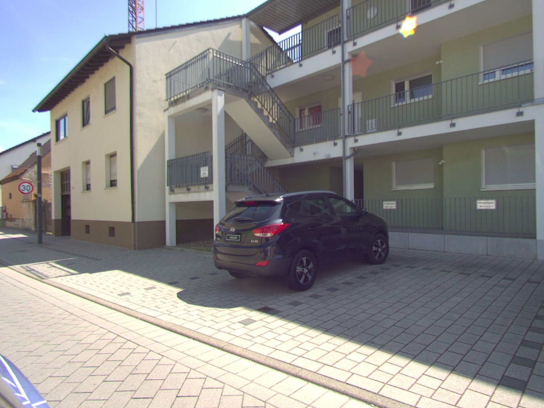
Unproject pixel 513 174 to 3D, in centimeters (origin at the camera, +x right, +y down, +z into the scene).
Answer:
(666, -80, 924)

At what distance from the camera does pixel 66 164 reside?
18.2 meters

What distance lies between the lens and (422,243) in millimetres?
9318

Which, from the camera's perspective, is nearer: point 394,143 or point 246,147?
point 394,143

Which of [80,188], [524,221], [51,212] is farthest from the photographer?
[51,212]

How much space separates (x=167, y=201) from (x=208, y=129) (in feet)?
11.5

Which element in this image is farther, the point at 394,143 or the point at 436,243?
the point at 394,143

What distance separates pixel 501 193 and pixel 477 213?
31.6 inches

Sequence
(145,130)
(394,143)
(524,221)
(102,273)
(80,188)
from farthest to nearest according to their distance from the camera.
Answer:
1. (80,188)
2. (102,273)
3. (145,130)
4. (394,143)
5. (524,221)

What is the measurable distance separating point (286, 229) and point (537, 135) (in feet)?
25.4

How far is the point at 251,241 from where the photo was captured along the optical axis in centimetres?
563

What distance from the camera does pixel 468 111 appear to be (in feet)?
27.7

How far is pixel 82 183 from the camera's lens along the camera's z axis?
16.3m

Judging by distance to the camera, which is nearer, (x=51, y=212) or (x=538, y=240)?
(x=538, y=240)

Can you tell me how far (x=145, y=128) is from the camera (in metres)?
12.2

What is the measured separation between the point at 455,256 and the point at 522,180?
11.0 feet

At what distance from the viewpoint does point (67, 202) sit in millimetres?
20599

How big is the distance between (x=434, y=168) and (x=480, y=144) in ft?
6.31

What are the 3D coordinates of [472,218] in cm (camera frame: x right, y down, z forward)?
(584, 41, 982)

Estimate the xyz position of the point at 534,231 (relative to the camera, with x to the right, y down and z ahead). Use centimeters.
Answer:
(647, 66, 824)

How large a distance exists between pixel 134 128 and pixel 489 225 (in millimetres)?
11616

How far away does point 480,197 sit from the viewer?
9732 mm

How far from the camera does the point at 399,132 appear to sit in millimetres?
9791
